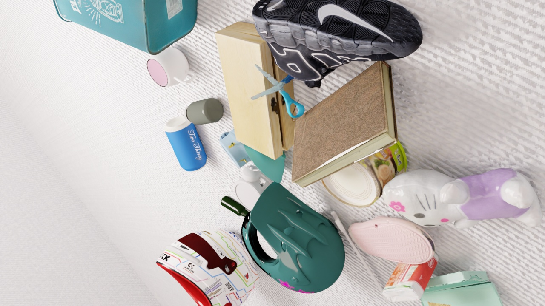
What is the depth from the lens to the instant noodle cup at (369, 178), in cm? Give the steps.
Opposite edges: (329, 192), (406, 155)
Physical size across the view ≈ 15.4 cm
Size in the image = √((406 - 329)² + (192 - 155)²) = 85 px
Focal length ≈ 390 px
Distance from the camera = focal length · physical size / size in the image = 390 · 15.4 / 85 = 70.7 cm
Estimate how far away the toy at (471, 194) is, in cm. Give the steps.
Opposite edges: (383, 198), (537, 196)
Physical size across the view ≈ 24.0 cm
Size in the image = √((537 - 383)² + (198 - 196)²) = 154 px
Distance from the camera = focal length · physical size / size in the image = 390 · 24.0 / 154 = 60.8 cm
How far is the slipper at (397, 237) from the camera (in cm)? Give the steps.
Opposite edges: (348, 228), (434, 250)
Physical size across the view ≈ 18.1 cm
Size in the image = √((434 - 348)² + (250 - 228)²) = 89 px
Distance from the camera = focal length · physical size / size in the image = 390 · 18.1 / 89 = 79.3 cm
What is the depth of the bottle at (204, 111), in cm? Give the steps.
Opposite edges: (185, 114), (223, 108)
Physical size across the view ≈ 9.4 cm
Size in the image = √((223 - 185)² + (114 - 108)²) = 38 px
Distance from the camera = focal length · physical size / size in the image = 390 · 9.4 / 38 = 96.5 cm
